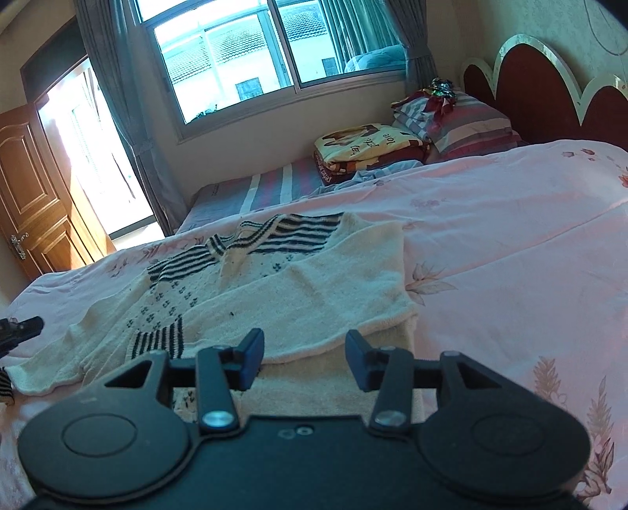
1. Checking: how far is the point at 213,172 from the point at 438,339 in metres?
1.967m
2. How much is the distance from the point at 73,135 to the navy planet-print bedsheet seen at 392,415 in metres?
not in this picture
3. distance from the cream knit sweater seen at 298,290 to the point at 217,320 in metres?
0.096m
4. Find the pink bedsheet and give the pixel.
510,243
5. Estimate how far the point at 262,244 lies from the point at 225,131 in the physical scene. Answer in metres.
1.655m
